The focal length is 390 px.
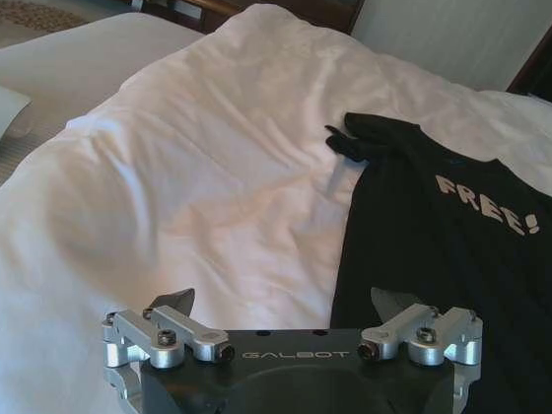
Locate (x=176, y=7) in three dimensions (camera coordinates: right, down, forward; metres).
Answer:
(-0.858, -1.729, 3.316)

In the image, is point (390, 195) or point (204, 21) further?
point (204, 21)

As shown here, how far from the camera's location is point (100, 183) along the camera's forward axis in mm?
312

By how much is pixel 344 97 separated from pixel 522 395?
64.4 cm

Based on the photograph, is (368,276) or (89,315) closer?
(89,315)

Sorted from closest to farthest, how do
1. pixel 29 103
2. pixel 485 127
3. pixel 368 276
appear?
pixel 368 276, pixel 29 103, pixel 485 127

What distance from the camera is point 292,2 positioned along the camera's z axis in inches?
112.98

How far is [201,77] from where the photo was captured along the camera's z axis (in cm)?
56.9

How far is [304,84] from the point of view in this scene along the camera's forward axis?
2.670ft

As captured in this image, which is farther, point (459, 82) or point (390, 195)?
point (459, 82)

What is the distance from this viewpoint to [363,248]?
0.40 meters

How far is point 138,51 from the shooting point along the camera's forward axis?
1163 millimetres

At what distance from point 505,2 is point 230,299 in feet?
12.59

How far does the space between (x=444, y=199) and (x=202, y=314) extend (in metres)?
0.41

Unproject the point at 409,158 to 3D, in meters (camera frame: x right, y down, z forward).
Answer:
(0.203, -0.074, 0.598)

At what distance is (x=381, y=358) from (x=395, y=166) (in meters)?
0.47

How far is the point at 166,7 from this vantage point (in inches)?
131.31

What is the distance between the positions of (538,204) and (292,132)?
45.8 cm

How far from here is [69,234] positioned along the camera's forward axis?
0.840ft

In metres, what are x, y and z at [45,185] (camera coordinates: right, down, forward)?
(-0.170, -0.016, 0.279)

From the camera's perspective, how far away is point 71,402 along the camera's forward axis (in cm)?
20.1

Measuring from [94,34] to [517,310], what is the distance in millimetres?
1269

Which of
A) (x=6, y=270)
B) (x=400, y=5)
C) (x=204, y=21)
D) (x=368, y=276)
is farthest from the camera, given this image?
(x=400, y=5)
